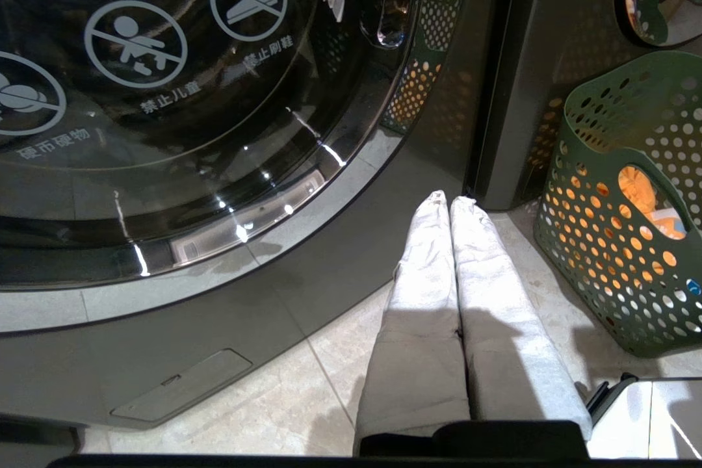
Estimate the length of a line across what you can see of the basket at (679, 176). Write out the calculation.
Actual span ≈ 43.3 cm
Edges: (679, 51), (679, 349)
Span in pixels = 349 - 51 = 298 px
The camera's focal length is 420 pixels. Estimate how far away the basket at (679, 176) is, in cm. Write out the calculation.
Depth = focal length × actual span / span in pixels = 420 × 43.3 / 298 = 61.0 cm
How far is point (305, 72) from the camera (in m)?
0.353
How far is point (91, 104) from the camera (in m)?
0.267
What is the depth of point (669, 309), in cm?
53.9
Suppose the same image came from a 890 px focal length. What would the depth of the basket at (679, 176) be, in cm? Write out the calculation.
Depth = focal length × actual span / span in pixels = 890 × 43.3 / 298 = 129.3 cm
